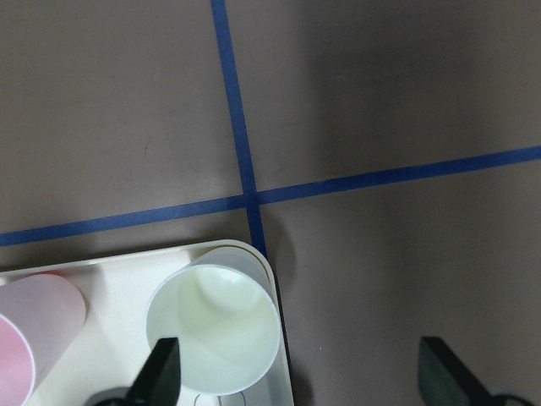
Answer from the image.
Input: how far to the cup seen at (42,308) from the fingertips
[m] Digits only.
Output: 0.180
